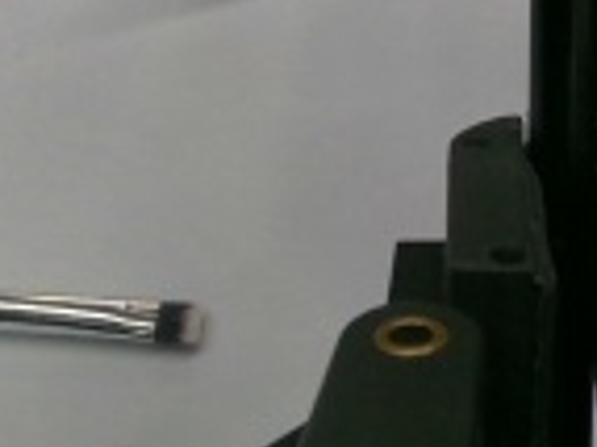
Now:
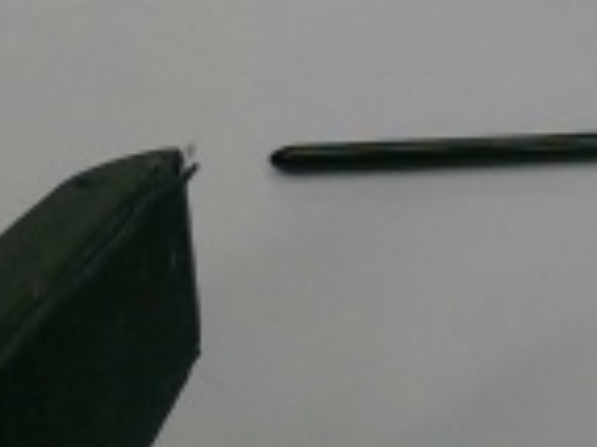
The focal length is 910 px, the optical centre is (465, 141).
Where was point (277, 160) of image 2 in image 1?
out of view
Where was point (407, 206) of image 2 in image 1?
out of view
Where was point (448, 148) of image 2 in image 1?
out of view
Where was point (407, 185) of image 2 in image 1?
out of view
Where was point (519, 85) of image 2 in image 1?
out of view
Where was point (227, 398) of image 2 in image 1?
out of view
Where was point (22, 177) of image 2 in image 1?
out of view
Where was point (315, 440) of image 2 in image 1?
out of view
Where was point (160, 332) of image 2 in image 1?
on the gripper
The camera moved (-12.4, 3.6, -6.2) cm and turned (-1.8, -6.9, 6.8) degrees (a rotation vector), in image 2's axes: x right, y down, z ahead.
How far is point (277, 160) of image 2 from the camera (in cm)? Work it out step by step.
Same point in image 1: out of view, so can't triangulate
Depth ~ 24.5 cm
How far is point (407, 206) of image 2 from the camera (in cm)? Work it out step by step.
Same point in image 1: out of view, so can't triangulate
Depth ~ 23.9 cm
